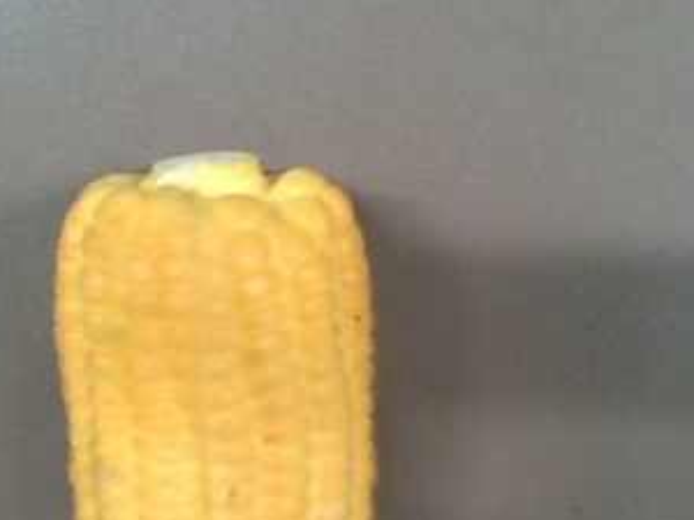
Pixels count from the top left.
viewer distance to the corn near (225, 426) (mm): 130
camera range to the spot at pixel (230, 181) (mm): 135
